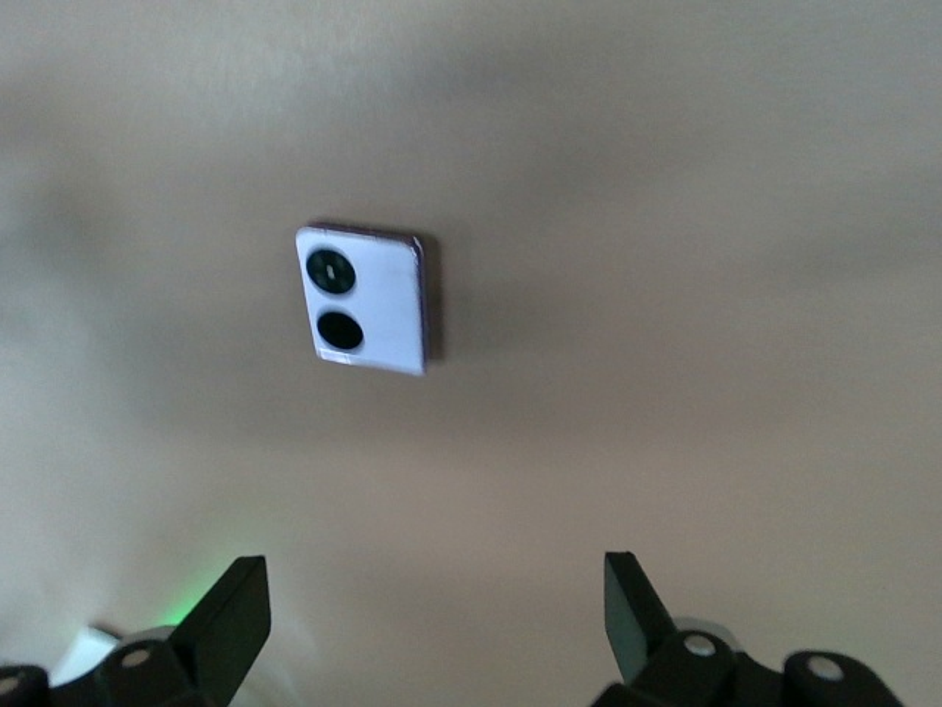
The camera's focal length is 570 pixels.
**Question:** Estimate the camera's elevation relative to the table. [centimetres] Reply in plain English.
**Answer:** The lens's height over the table is 26.8 cm.

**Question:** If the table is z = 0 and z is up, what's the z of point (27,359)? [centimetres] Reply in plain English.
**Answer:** Point (27,359) is 0.0 cm above the table.

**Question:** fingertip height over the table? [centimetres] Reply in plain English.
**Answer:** The fingertips are 17.5 cm off the table.

